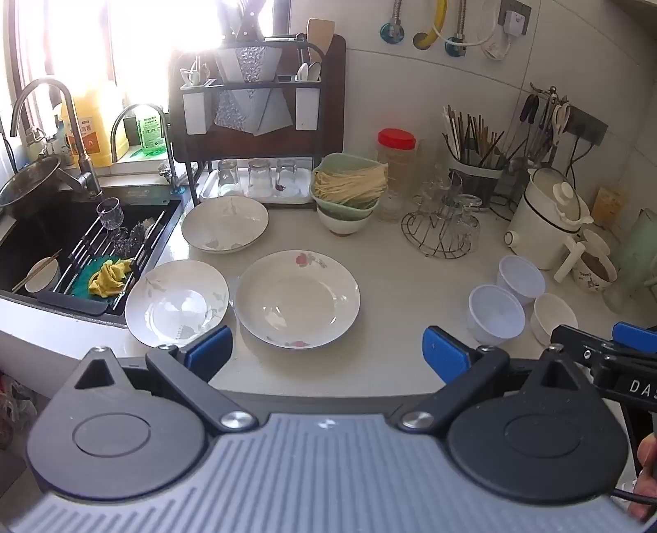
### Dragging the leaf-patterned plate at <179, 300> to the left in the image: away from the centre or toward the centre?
away from the centre

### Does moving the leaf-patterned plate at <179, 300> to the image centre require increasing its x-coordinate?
yes

